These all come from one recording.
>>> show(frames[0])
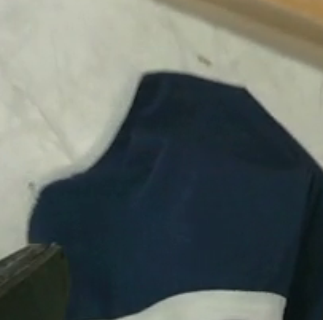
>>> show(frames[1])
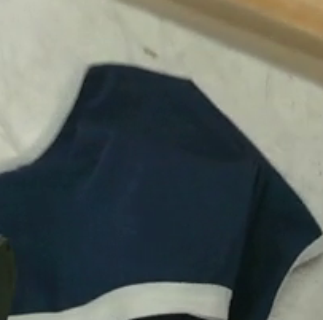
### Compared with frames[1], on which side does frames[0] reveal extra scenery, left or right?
left

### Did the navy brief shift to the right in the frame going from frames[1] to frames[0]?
yes

